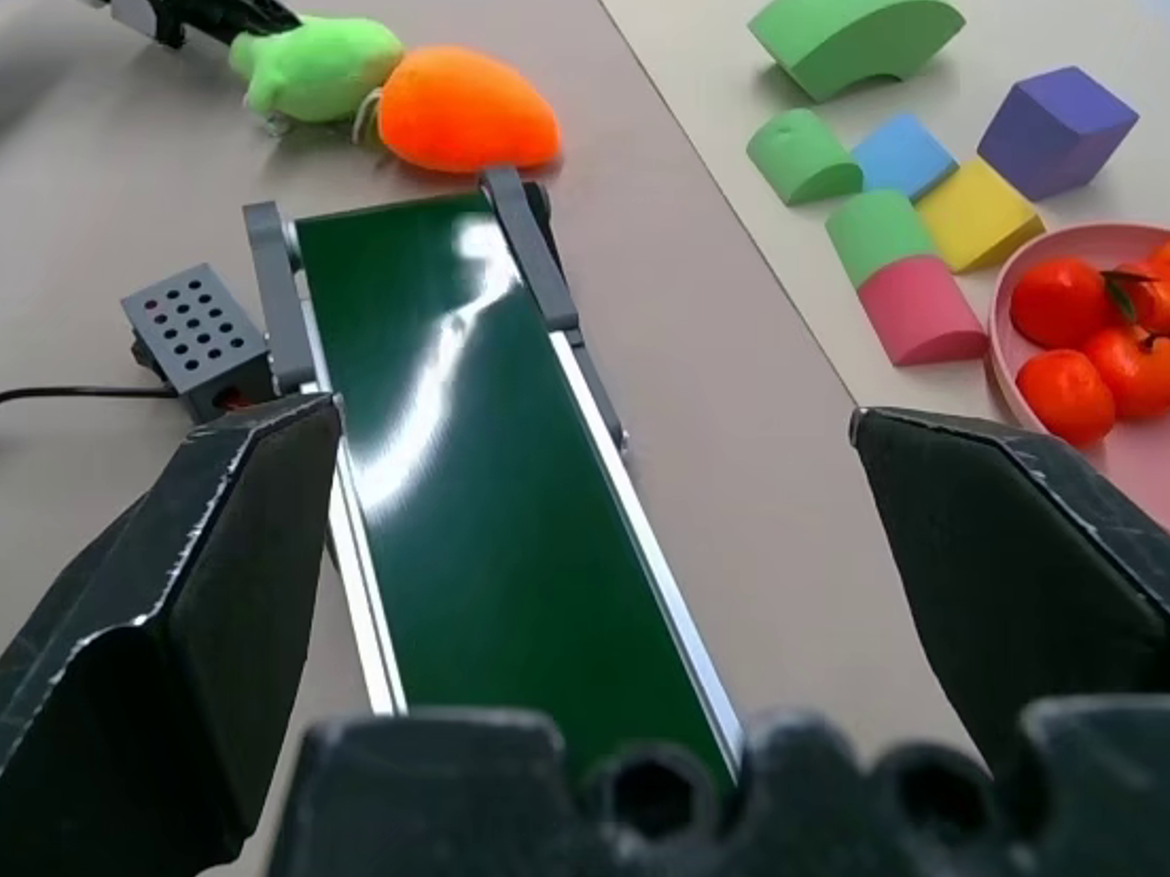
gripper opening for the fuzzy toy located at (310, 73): 2.1 inches
